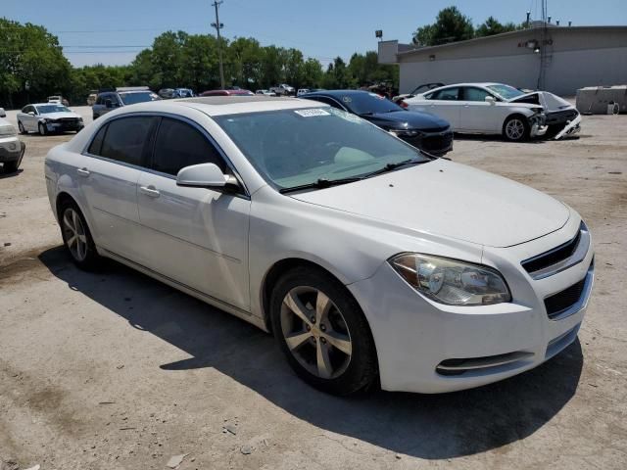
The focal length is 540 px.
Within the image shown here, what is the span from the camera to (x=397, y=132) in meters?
10.1

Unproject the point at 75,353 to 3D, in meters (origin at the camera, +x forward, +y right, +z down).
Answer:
(3.69, -1.61, 0.81)

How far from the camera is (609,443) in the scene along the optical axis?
2.55 metres

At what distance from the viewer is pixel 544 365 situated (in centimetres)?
323

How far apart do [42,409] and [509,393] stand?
261 cm

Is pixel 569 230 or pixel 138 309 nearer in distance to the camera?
pixel 569 230

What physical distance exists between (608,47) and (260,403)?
130ft

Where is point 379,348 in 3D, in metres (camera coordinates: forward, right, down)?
(2.68, 0.33, 0.56)

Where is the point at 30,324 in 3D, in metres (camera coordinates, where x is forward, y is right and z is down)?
(4.18, -2.18, 0.69)

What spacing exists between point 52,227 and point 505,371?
6305mm

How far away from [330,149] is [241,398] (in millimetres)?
1769

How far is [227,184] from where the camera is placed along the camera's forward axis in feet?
11.0

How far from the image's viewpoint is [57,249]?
614 cm

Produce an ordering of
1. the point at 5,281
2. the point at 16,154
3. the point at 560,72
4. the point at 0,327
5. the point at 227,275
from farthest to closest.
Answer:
the point at 560,72 > the point at 16,154 > the point at 5,281 > the point at 0,327 > the point at 227,275

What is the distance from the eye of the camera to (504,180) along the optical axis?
383 centimetres

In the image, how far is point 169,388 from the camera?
3.21 meters

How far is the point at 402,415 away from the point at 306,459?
0.59 m

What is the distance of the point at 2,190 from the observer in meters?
10.0

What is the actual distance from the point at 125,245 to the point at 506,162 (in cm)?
904

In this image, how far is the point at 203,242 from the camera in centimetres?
356

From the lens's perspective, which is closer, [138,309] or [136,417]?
[136,417]

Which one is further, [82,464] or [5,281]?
[5,281]

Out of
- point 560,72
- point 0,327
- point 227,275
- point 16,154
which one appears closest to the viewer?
point 227,275
